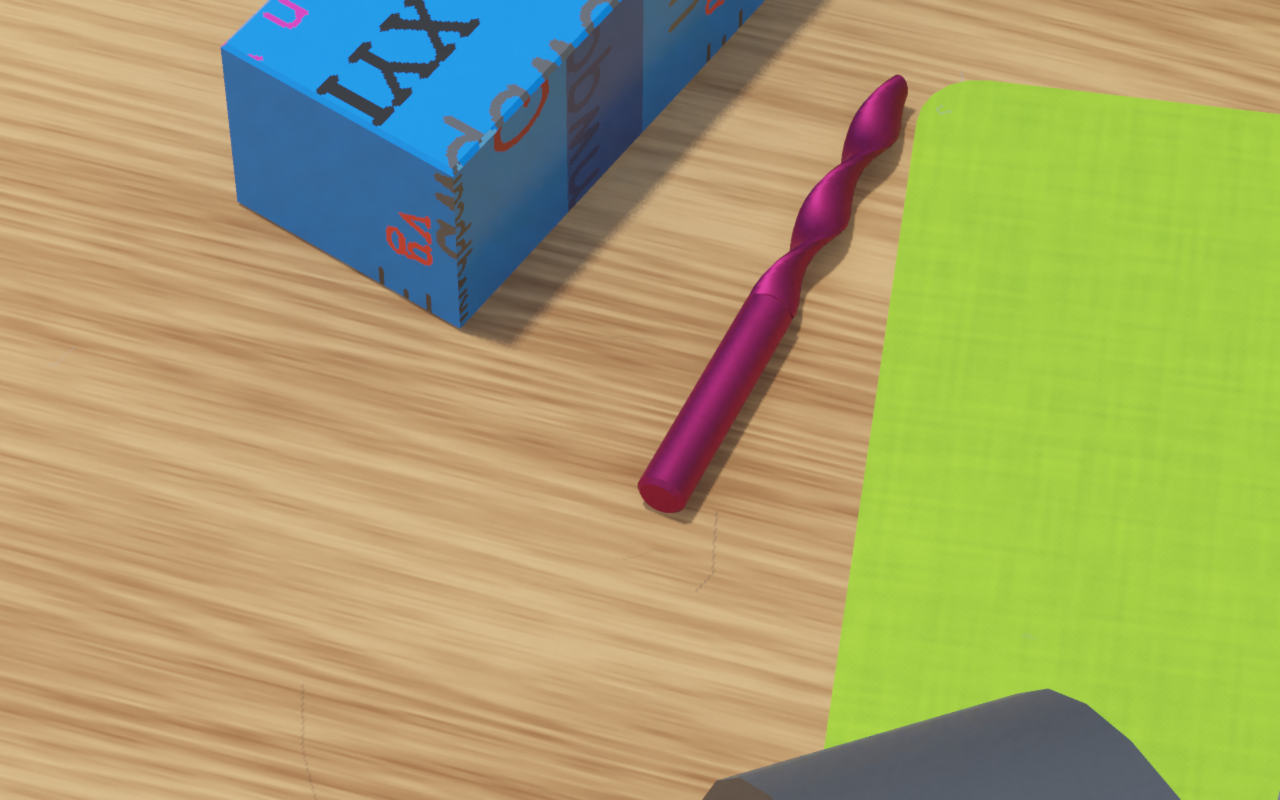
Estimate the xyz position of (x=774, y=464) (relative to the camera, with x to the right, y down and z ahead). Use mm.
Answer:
(22, 10, 713)

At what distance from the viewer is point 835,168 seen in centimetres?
74.0

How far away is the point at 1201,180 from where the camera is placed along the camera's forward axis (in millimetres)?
749

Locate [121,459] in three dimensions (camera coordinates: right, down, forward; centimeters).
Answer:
(-8.4, 1.0, 71.3)

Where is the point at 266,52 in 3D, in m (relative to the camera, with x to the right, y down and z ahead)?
(-0.061, -0.056, 0.711)

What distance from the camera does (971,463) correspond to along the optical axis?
0.713 m

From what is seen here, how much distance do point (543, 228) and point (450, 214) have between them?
36 millimetres

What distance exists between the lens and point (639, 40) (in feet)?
2.407

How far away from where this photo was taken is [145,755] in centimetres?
67.9

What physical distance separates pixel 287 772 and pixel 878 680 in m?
0.094

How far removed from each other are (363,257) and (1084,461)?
12.5 centimetres

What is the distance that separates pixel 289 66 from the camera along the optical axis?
2.328 ft

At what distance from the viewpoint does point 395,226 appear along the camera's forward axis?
71.8 cm

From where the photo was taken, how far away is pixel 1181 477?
711mm

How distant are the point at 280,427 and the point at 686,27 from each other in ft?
0.330

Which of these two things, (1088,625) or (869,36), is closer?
(1088,625)

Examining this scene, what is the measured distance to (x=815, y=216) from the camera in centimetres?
73.6

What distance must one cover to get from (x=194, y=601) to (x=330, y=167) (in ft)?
0.250

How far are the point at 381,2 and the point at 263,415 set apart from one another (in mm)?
70

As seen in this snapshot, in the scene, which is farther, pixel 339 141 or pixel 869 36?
pixel 869 36

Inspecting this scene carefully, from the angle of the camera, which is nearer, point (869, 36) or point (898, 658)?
point (898, 658)
